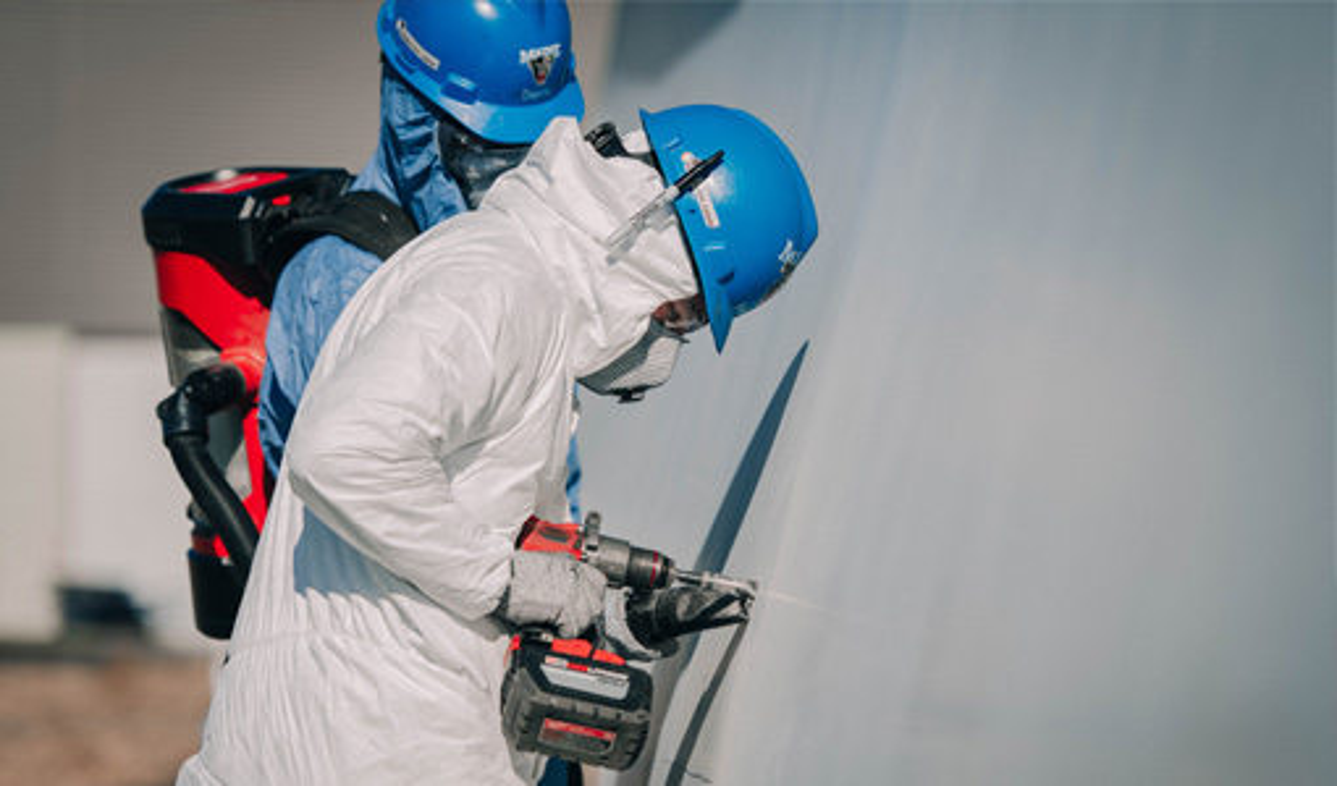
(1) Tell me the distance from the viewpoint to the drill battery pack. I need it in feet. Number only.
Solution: 8
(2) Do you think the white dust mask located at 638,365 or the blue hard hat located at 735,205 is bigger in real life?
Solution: blue hard hat
